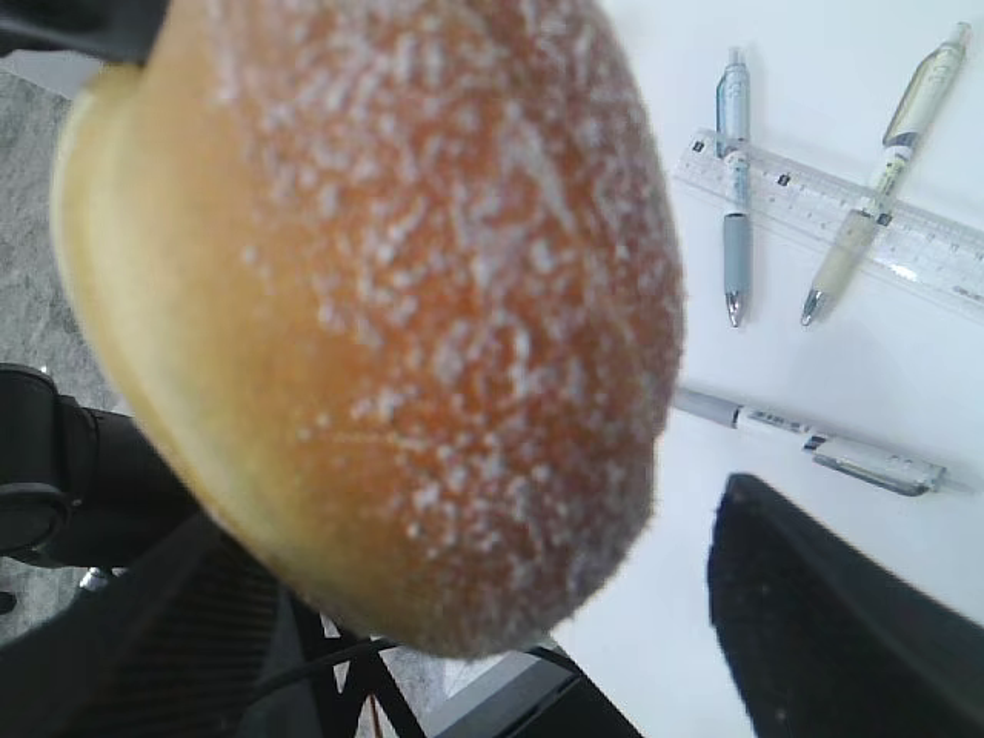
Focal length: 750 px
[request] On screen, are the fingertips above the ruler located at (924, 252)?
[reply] No.
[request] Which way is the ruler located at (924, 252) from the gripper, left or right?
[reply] From what I can see, right.
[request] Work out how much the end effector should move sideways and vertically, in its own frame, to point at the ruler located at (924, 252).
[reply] It's 0.191 m to the right and 0.028 m down in the gripper's frame.
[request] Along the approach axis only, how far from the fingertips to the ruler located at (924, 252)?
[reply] 0.207 m in the pointing direction.
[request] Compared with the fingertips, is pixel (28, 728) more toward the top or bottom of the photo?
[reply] Pixel (28, 728) is nearer the bottom of the photo than the fingertips.
